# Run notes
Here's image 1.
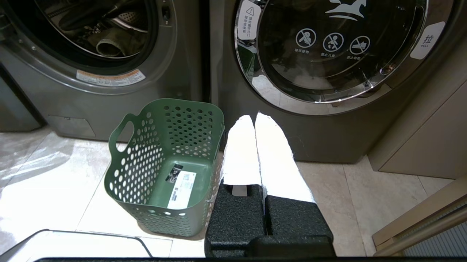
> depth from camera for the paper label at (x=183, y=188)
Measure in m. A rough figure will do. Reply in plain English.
That's 0.92 m.
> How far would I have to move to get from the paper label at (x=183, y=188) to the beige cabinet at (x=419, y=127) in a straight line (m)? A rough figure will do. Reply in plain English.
Close to 0.89 m.
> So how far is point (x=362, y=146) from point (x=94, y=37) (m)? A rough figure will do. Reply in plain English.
Just about 1.09 m.
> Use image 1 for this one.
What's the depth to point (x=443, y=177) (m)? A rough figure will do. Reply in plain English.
1.04 m, roughly.
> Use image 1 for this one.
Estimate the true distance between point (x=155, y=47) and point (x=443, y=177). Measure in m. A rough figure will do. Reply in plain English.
Estimated: 1.30 m.
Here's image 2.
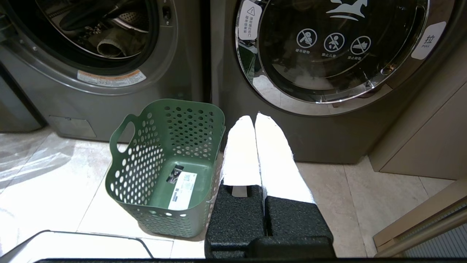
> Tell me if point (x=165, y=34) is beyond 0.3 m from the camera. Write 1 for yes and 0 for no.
1
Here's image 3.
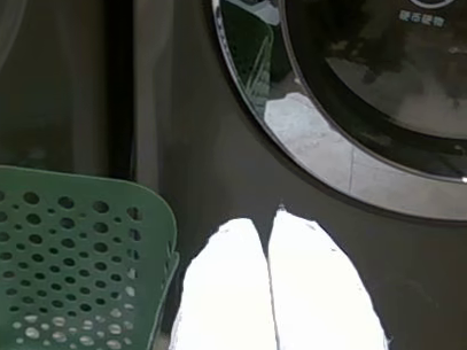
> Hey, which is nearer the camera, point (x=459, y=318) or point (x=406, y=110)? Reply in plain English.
Point (x=406, y=110) is in front.
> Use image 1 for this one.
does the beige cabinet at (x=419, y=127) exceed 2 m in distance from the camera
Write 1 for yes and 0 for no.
0
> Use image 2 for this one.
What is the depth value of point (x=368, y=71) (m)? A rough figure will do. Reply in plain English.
That's 0.70 m.
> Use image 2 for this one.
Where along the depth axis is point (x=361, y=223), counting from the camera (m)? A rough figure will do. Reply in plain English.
0.89 m from the camera.
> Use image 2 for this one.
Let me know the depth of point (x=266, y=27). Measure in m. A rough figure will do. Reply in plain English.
Close to 0.62 m.
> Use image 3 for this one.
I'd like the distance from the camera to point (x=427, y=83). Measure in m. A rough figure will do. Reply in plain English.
It's about 0.74 m away.
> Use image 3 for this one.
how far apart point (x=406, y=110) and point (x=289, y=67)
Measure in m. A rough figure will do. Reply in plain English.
0.13 m or so.
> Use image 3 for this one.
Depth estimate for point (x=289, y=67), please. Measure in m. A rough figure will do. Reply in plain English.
Approximately 0.72 m.
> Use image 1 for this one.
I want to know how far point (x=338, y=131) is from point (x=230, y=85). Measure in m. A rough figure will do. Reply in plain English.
~0.44 m
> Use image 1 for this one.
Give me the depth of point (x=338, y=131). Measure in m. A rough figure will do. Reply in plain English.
Estimated at 0.88 m.
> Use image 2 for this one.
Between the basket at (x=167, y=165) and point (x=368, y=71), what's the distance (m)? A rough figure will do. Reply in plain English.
Approximately 0.79 m.
